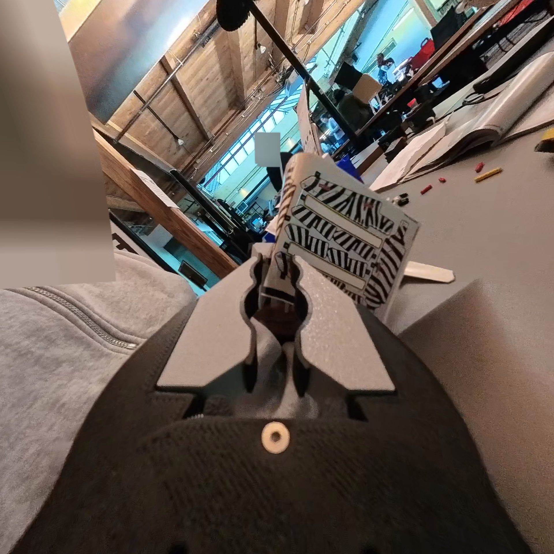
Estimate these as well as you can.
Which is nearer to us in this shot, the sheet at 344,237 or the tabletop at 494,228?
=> sheet
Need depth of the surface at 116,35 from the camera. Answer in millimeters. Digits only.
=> 1831
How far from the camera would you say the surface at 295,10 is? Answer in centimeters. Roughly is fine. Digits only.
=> 470
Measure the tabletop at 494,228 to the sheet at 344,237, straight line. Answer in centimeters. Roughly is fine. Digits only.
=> 14
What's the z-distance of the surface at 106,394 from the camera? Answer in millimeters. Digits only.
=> 62
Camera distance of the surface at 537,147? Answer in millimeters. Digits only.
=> 204
